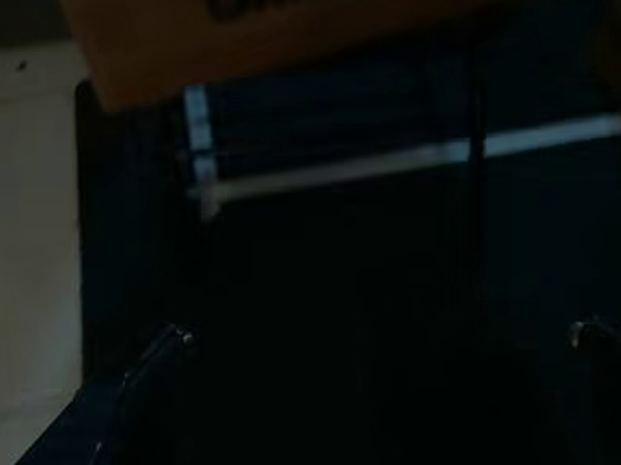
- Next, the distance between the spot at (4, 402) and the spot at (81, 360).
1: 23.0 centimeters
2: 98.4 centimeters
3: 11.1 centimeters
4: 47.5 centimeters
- 3
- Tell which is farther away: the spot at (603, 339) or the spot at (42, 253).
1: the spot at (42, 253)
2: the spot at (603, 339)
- 1
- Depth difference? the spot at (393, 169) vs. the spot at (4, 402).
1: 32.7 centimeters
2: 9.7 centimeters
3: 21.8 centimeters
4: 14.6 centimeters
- 4
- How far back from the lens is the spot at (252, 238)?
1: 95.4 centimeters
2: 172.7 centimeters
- 1
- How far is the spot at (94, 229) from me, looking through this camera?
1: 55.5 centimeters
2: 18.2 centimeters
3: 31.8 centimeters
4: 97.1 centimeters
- 4
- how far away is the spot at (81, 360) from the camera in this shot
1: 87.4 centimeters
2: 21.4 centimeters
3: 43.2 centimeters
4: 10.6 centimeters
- 1
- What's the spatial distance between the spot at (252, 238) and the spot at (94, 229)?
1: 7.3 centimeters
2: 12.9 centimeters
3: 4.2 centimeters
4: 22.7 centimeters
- 4
